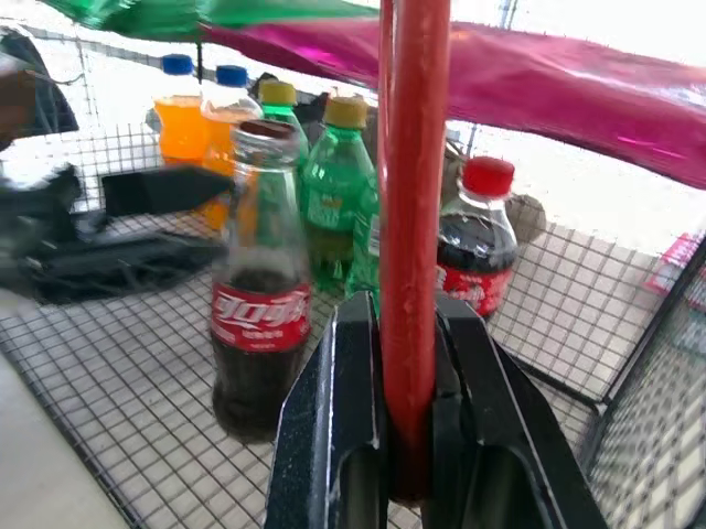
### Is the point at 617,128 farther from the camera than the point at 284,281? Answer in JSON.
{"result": false}

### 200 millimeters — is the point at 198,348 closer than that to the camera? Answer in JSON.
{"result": false}

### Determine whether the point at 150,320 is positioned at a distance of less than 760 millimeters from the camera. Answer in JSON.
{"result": true}

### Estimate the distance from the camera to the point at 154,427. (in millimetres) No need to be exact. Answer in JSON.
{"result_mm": 269}

